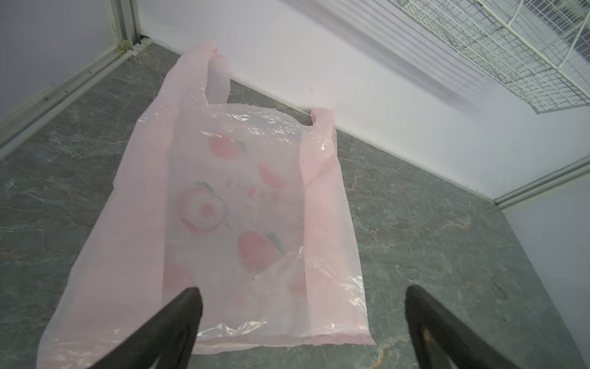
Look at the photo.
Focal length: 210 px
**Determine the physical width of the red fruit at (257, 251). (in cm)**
I'd put it at 4.7 centimetres.

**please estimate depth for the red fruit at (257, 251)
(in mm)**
The depth is 297 millimetres.

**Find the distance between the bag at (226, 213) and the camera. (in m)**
0.307 metres from the camera.

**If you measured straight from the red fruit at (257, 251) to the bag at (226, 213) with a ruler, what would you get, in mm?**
roughly 70 millimetres

